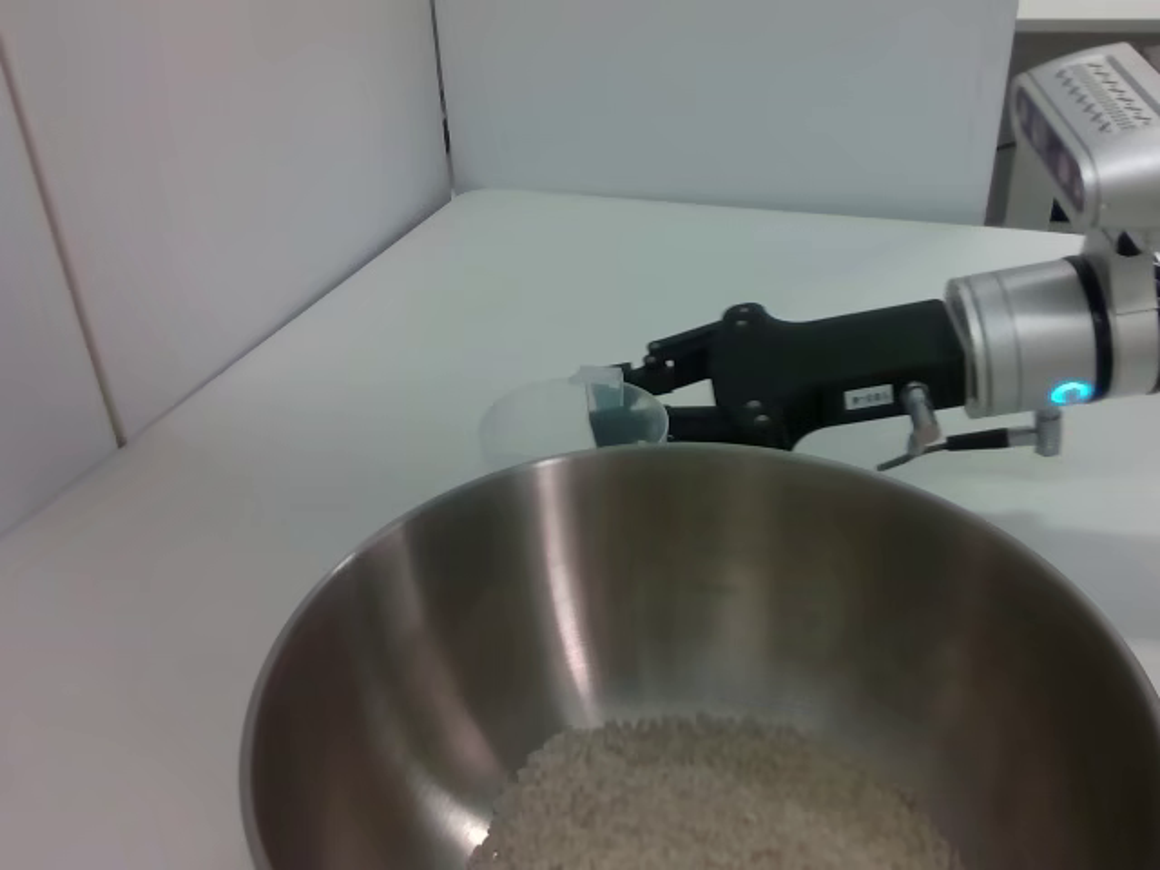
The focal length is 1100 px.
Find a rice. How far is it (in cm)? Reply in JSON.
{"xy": [675, 792], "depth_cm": 35.7}
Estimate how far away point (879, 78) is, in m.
0.719
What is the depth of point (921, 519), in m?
0.345
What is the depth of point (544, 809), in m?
0.352
